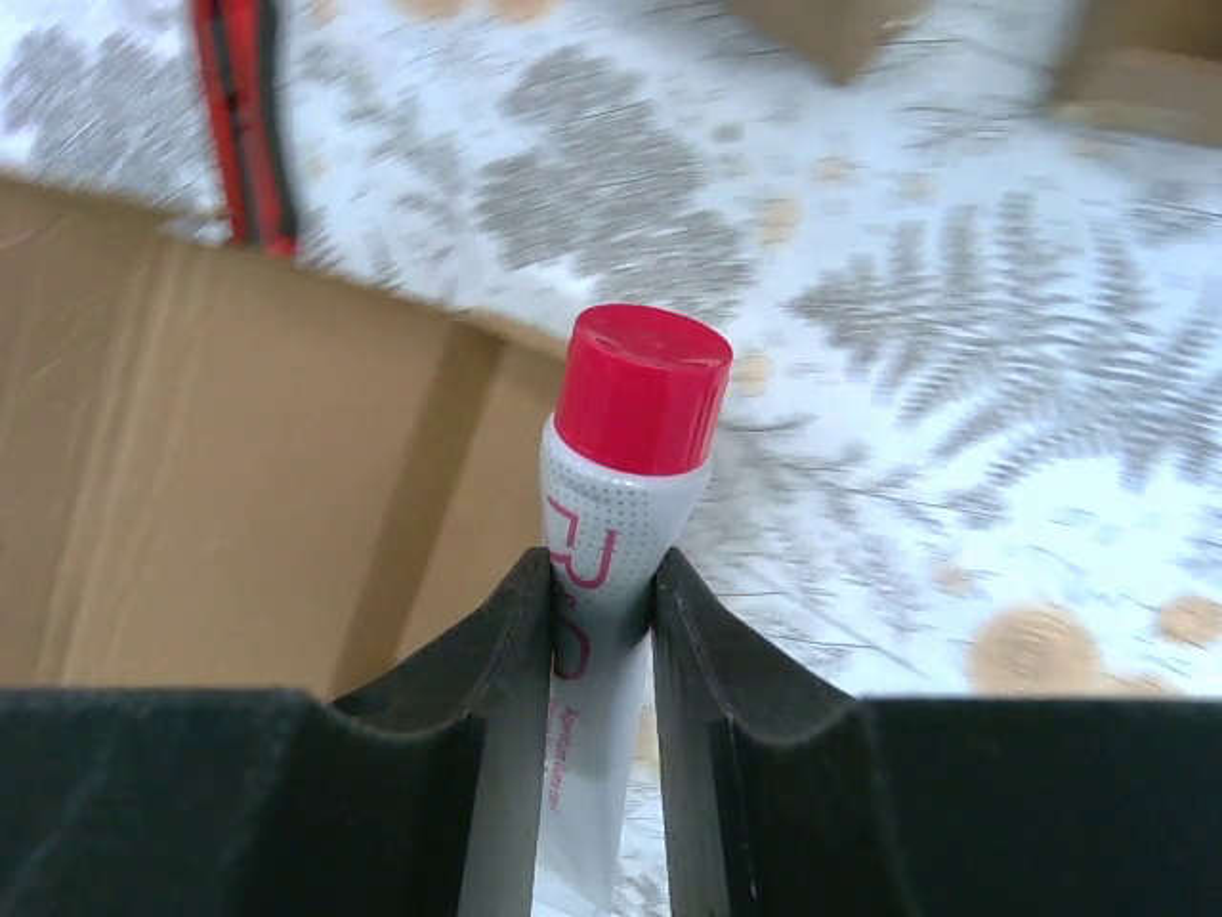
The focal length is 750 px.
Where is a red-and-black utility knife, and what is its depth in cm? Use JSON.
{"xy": [235, 29], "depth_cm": 31.5}
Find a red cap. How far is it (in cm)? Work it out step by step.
Location: (646, 371)
Edge pixels: (566, 370), (719, 411)
Apparent span = sqrt((719 - 566)^2 + (411 - 370)^2) = 158 px
True span: about 2.5 cm
Depth = focal length * true span / apparent span = 750 * 2.5 / 158 = 11.9 cm
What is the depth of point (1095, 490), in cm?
27.1
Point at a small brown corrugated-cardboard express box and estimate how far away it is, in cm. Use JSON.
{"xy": [1138, 71], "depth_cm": 21.5}
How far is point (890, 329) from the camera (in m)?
0.282
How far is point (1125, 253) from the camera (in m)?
0.262
